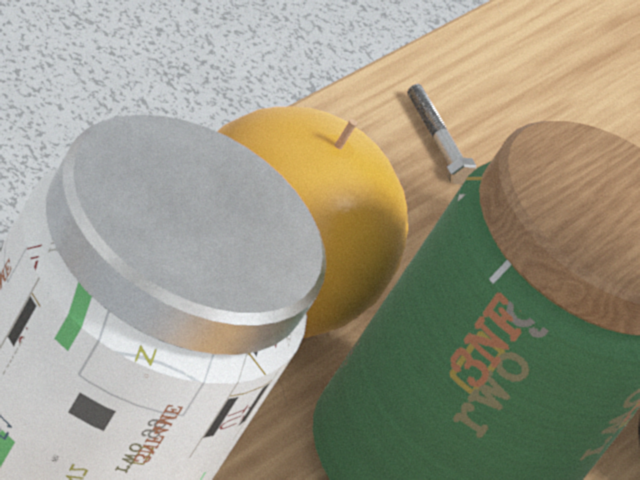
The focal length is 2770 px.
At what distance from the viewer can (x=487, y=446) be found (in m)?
0.770

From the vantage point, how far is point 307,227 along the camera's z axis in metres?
0.700

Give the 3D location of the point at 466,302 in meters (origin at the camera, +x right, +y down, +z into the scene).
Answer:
(0.040, 0.017, 0.755)

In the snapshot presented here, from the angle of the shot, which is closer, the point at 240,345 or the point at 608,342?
the point at 240,345

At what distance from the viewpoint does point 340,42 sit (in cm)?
240.1

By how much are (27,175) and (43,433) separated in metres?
1.409

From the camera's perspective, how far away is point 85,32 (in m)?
2.244

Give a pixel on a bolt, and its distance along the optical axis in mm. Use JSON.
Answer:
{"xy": [441, 136], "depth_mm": 954}

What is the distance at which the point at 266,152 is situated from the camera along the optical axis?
0.810m

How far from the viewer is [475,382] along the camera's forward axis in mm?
761

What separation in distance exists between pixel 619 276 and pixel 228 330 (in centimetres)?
12.7

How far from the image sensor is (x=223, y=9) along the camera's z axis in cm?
235.6

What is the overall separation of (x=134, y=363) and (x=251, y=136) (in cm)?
16.3

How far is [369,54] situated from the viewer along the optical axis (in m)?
2.408

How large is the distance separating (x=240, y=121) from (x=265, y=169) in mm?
119

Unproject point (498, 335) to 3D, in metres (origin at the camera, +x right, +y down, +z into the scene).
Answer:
(0.048, 0.026, 0.751)

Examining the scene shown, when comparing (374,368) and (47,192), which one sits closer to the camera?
(47,192)

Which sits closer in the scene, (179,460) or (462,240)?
(179,460)
